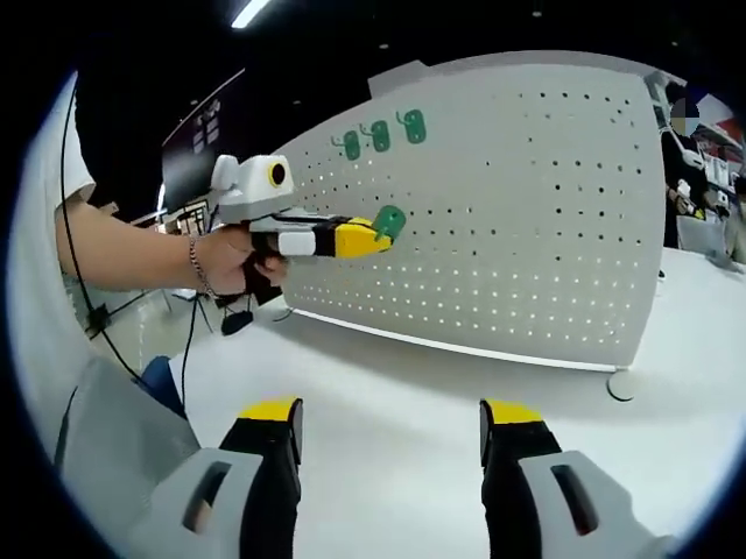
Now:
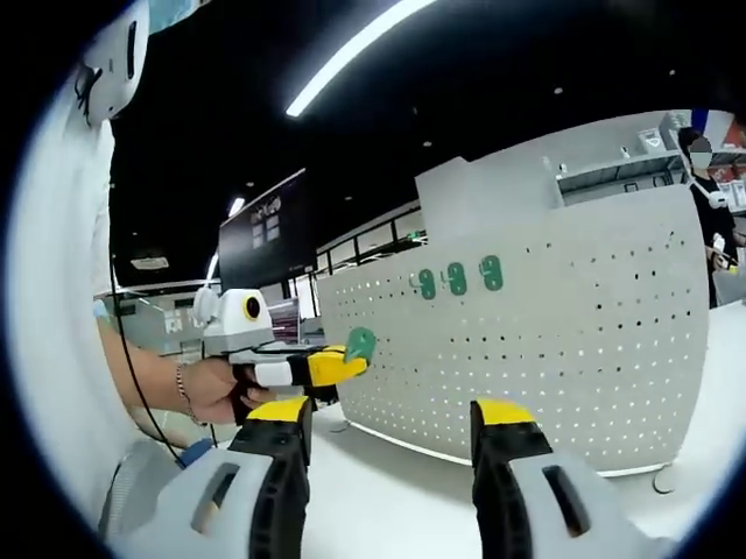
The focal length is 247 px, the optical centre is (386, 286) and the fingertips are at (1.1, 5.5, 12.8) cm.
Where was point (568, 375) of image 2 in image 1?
[520, 257]
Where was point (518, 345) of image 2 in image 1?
[466, 219]
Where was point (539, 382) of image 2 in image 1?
[490, 262]
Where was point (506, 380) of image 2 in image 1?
[455, 258]
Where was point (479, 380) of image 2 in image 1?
[427, 258]
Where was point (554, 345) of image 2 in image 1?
[505, 222]
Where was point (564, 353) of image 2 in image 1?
[516, 232]
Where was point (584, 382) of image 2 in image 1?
[536, 267]
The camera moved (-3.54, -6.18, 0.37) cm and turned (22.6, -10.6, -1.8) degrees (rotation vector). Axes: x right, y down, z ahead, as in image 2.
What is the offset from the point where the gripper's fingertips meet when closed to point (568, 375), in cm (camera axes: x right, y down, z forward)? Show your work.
In image 1: (520, 257)
Lens distortion: too large to triangulate
Depth: about 22.4 cm
Right of the camera: about 21.8 cm
Down from the camera: about 10.7 cm
Offset = (right, down, depth) - fingertips = (21.8, 10.7, 22.4) - (1.1, 5.5, 12.8) = (20.7, 5.2, 9.6) cm
Between the fingers? no
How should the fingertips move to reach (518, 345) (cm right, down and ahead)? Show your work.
In image 1: (466, 219)
Lens distortion: too large to triangulate
Depth: about 27.1 cm
Right of the camera: about 16.3 cm
Down from the camera: about 7.3 cm
Offset = (right, down, depth) - fingertips = (16.3, 7.3, 27.1) - (1.1, 5.5, 12.8) = (15.2, 1.8, 14.3) cm
Between the fingers? no
